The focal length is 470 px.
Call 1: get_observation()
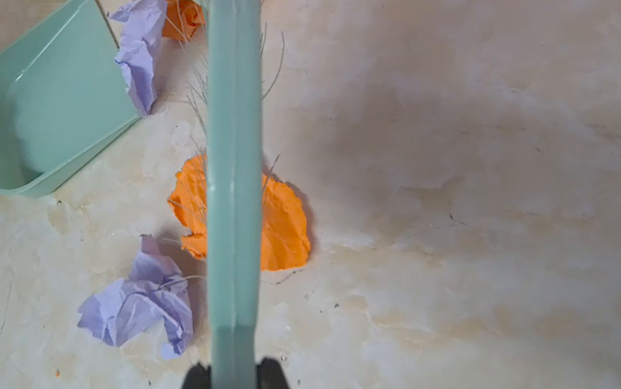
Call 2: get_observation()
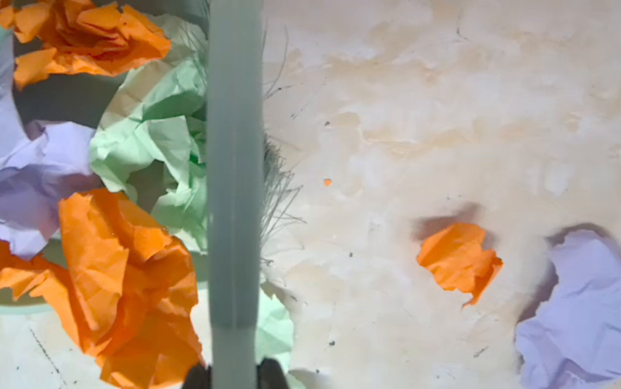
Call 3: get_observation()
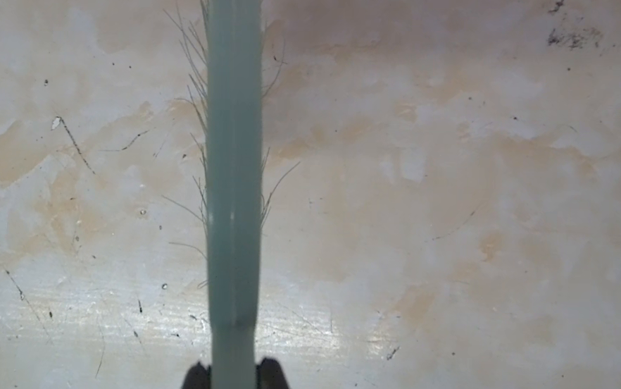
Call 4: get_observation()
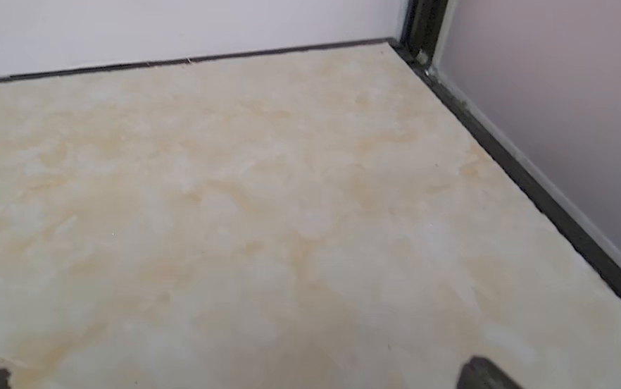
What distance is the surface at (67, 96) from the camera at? around 38.4 centimeters
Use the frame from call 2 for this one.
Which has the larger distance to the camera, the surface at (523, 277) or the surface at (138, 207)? the surface at (523, 277)
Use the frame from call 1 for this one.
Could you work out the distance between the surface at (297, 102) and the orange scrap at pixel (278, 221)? around 6.8 centimeters
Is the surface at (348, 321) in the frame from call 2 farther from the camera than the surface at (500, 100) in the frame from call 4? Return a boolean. false
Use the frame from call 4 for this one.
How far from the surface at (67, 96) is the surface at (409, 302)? around 31.5 centimeters
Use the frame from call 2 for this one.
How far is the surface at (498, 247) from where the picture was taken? around 26.1 centimeters
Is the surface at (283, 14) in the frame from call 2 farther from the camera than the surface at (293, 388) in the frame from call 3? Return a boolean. false
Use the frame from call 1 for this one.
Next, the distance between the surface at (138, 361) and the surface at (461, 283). around 18.0 centimeters
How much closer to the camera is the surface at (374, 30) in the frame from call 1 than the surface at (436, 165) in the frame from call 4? 9.8 centimeters
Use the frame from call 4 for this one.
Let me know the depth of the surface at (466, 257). around 31.7 centimeters
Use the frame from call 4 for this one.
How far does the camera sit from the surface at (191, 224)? around 30.7 centimeters
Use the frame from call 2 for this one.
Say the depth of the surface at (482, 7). around 21.2 centimeters
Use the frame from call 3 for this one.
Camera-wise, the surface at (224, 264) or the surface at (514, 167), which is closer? the surface at (224, 264)
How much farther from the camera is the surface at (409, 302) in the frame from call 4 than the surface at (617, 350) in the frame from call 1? 7.6 centimeters
